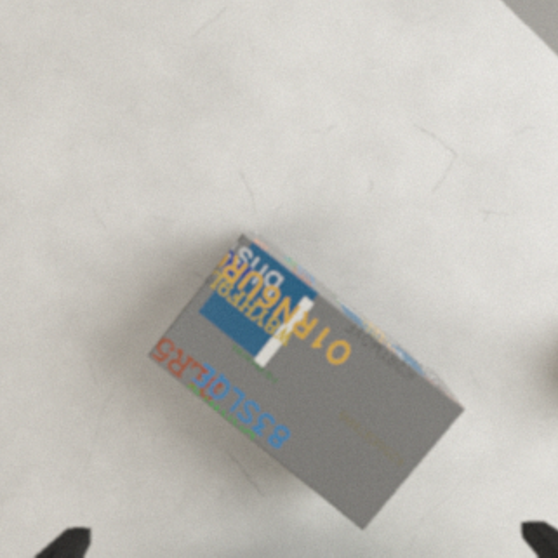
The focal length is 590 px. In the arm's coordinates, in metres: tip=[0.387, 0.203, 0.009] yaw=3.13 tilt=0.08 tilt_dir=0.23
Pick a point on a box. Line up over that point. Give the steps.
Box: at (308, 378)
Where the gripper would land: (304, 398)
Offset right in the picture ≈ 0.002 m
Offset up in the picture ≈ 0.008 m
Picture right, in the arm's axes = (cos(yaw), sin(yaw)) = (cos(3.13), sin(3.13)) = (-1.000, 0.012)
Picture up, in the arm's axes = (-sin(yaw), cos(yaw)) = (-0.012, -1.000)
Move = offset right × picture right + offset up × picture up = 0.002 × (-1.000, 0.012) + 0.008 × (-0.012, -1.000) = (-0.002, -0.008) m
Target = tip + move = (0.387, 0.203) + (-0.002, -0.008) = (0.385, 0.195) m
Length of the move = √((-0.002)² + (-0.008)²) = 0.008 m
Already lined up (within 0.02 m)? 0.008 < 0.02, so yes
